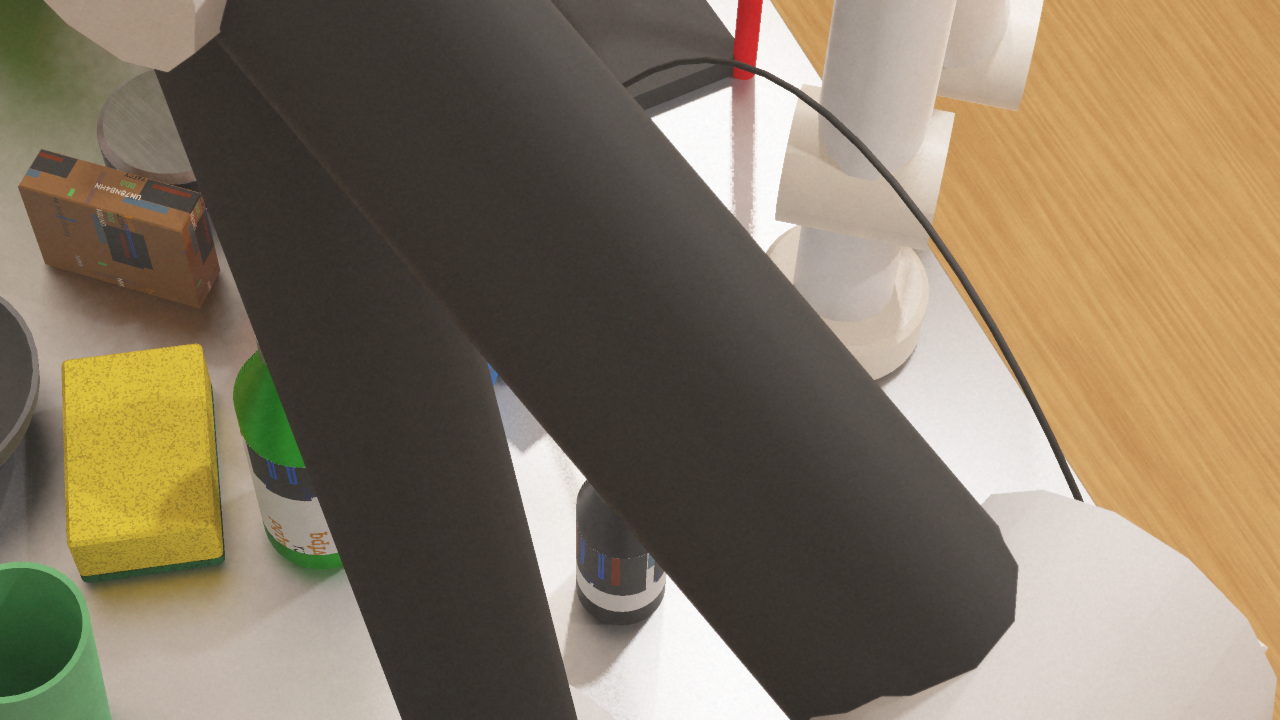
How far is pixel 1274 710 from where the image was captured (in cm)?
189.2

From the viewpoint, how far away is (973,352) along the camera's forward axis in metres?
1.149

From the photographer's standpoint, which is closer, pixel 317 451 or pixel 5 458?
pixel 317 451

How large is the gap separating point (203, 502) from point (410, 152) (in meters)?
0.609

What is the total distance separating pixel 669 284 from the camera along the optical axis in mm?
461

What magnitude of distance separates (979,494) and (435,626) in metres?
0.457

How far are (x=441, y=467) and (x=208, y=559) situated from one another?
442 mm

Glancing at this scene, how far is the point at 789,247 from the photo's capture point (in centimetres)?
114.1

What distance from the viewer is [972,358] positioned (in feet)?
3.764

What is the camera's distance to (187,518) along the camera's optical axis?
40.81 inches

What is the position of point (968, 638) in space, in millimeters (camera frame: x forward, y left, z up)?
(457, -70, -59)

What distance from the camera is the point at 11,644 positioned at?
97.8 centimetres

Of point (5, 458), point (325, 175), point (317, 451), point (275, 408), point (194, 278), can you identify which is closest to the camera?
point (325, 175)

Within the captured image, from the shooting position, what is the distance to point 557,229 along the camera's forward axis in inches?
18.15

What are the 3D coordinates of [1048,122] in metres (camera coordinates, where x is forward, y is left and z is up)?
(2.255, -0.430, 0.250)

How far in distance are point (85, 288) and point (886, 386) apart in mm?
434

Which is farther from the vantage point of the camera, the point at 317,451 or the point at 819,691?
the point at 317,451
